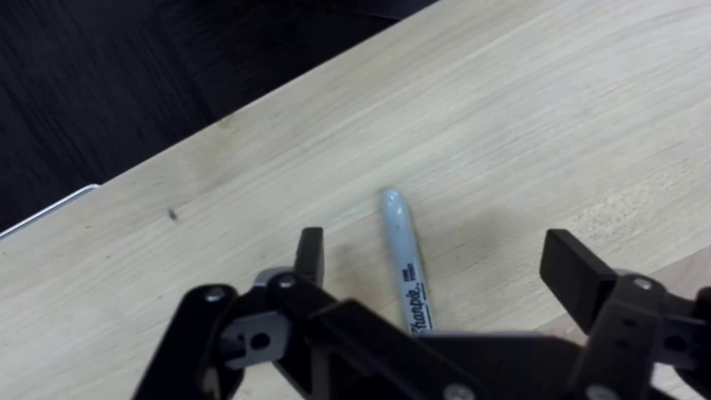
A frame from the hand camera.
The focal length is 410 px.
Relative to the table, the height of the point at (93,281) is 0.00 m.
